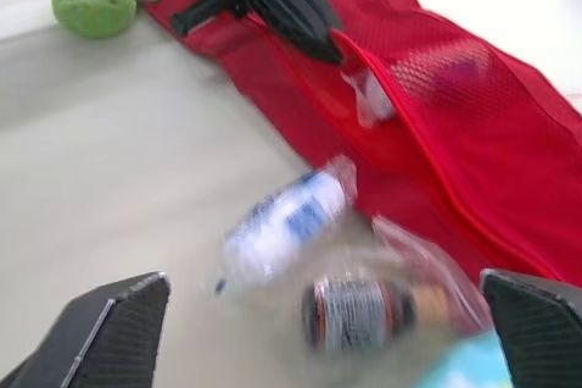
Operator: Which thirds line would the fuzzy green toy have to cross the centre of the frame to reach: left or right?
Robot: Right.
Operator: If the robot grabbed at the view's centre and missed the fuzzy green toy, on which side of the fuzzy green toy did that attempt land, left or right?
Robot: Right.
Operator: If depth keying removed only the more distant of the plastic packet at 272,237 and the fuzzy green toy, would the fuzzy green toy stay in the picture?
Robot: No.
Operator: Is the sign of range_to(the plastic packet at 272,237) minus range_to(the fuzzy green toy) positive or negative?
Robot: Negative.
